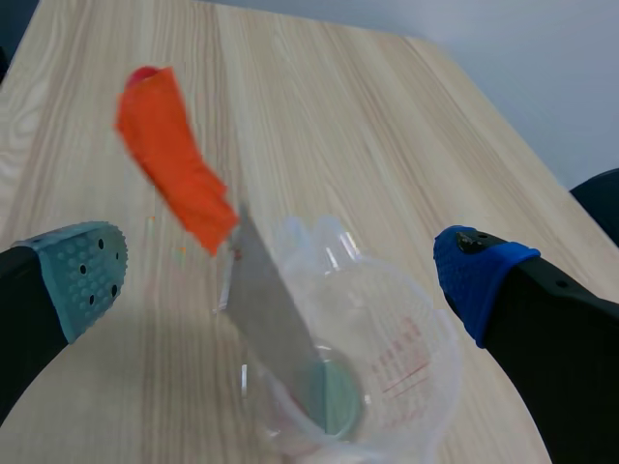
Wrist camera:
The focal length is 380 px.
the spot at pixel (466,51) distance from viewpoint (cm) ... 64.9
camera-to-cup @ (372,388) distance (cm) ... 23.8
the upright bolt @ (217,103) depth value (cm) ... no upright bolt in this image
